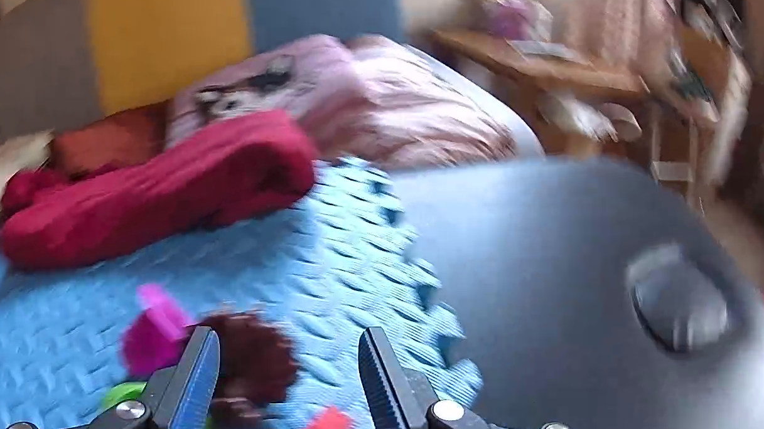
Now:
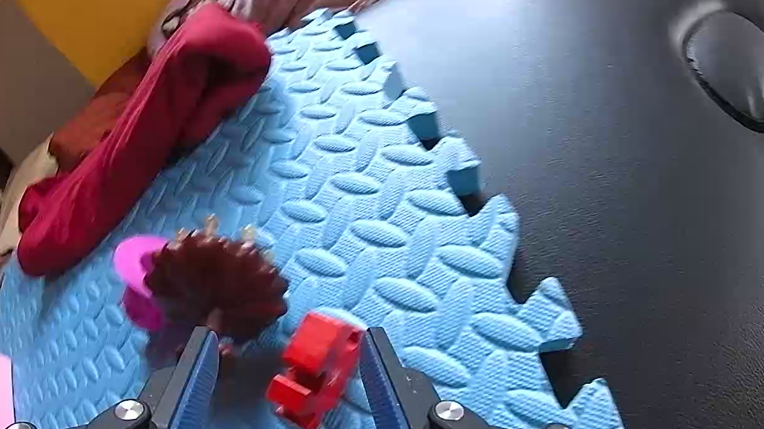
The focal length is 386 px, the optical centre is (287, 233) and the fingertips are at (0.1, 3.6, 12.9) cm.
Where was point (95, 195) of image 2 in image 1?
[110, 221]
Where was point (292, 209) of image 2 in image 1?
[302, 320]
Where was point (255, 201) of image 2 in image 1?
[269, 300]
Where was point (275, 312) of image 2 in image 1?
[278, 393]
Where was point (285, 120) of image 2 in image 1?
[310, 244]
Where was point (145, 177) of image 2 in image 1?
[164, 231]
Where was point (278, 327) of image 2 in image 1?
[274, 411]
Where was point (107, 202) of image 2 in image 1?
[118, 235]
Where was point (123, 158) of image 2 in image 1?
[158, 203]
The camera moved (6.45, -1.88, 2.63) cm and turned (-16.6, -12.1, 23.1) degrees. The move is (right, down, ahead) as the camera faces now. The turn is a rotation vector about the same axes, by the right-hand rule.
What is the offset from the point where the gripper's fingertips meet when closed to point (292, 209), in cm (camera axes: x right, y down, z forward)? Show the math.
Same point in image 1: (302, 320)
Lens distortion: small
Corrected for the turn = (302, 320) rotated by (16.6, 12.1, -23.1) degrees = (394, 181)
Shift in x = 394 − 292 = 102 px
Pixels from centre = 394 − 287 = 107 px
Depth = (focal length × move right − pixels from centre × move ahead) ÷ shift = (386 × 6.45 − 107 × 2.63) ÷ 102 = (2489.7 − 281.41) ÷ 102 = 2208.29 ÷ 102 = 21.6 cm
Right of the camera = (x − centre x) × depth ÷ focal length = (292 − 287) × 21.6 ÷ 386 = 0.3 cm
Down from the camera = (y − centre y) × depth ÷ focal length = (209 − 233) × 21.6 ÷ 386 = -1.3 cm
Offset = (right, down, depth) − fingertips = (0.3, -1.3, 21.6) − (0.1, 3.6, 12.9) = (0.2, -4.9, 8.7) cm
Would closing now pinch that exact spot? no
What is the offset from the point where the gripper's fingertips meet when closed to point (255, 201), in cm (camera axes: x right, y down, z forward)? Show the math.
Same point in image 1: (269, 300)
Lens distortion: small
Corrected for the turn = (269, 300) rotated by (16.6, 12.1, -23.1) degrees = (355, 175)
Shift in x = 355 − 255 = 100 px
Pixels from centre = 355 − 287 = 68 px
Depth = (focal length × move right − pixels from centre × move ahead) ÷ shift = (386 × 6.45 − 68 × 2.63) ÷ 100 = (2489.7 − 178.84) ÷ 100 = 2310.86 ÷ 100 = 23.1 cm
Right of the camera = (x − centre x) × depth ÷ focal length = (255 − 287) × 23.1 ÷ 386 = -1.9 cm
Down from the camera = (y − centre y) × depth ÷ focal length = (201 − 233) × 23.1 ÷ 386 = -1.9 cm
Offset = (right, down, depth) − fingertips = (-1.9, -1.9, 23.1) − (0.1, 3.6, 12.9) = (-2.0, -5.5, 10.2) cm
Would closing now pinch that exact spot? no
